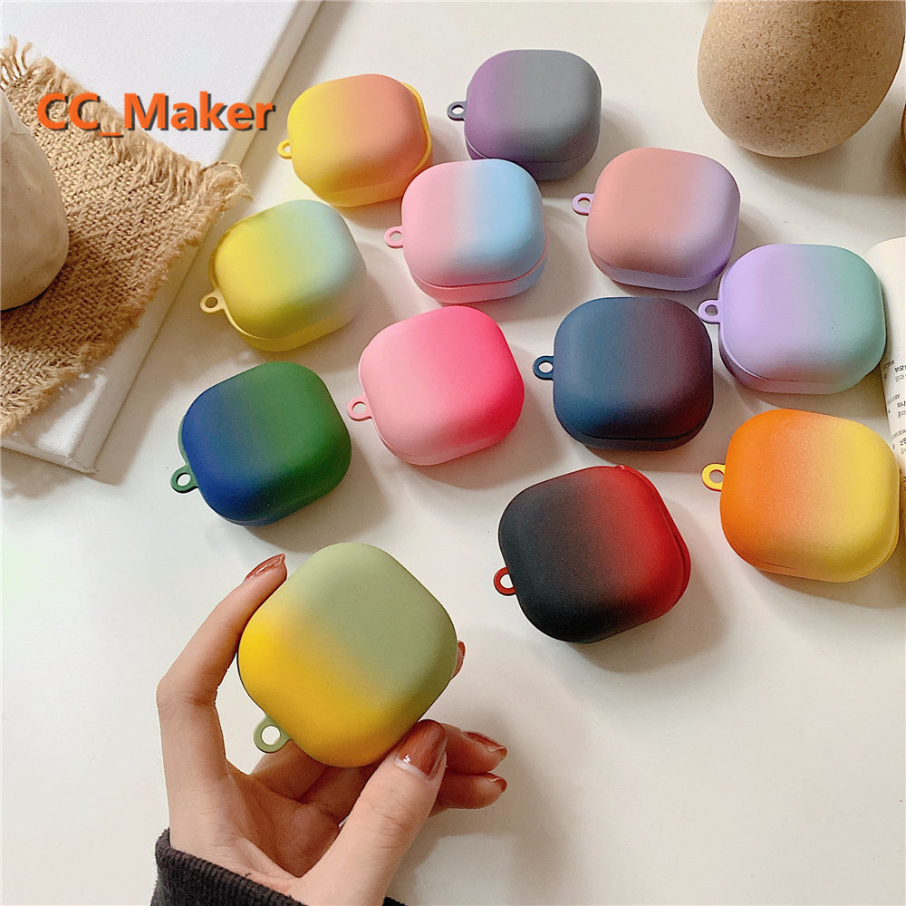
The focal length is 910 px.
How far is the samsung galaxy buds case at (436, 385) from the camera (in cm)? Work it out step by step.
Opposite edges: (347, 405), (523, 405)
Physical size ≈ 6.1 cm
Size in pixels = 523 - 347 = 176 px
Depth = focal length × physical size / size in pixels = 910 × 6.1 / 176 = 31.5 cm
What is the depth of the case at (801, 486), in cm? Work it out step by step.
Opposite edges: (702, 479), (900, 479)
Physical size ≈ 6.3 cm
Size in pixels = 900 - 702 = 198 px
Depth = focal length × physical size / size in pixels = 910 × 6.3 / 198 = 29.0 cm
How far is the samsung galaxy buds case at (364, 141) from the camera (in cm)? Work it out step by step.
Opposite edges: (279, 146), (432, 146)
Physical size ≈ 6.1 cm
Size in pixels = 432 - 279 = 153 px
Depth = focal length × physical size / size in pixels = 910 × 6.1 / 153 = 36.3 cm
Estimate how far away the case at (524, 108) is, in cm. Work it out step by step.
Opposite edges: (447, 115), (600, 115)
Physical size ≈ 6.0 cm
Size in pixels = 600 - 447 = 153 px
Depth = focal length × physical size / size in pixels = 910 × 6.0 / 153 = 35.7 cm
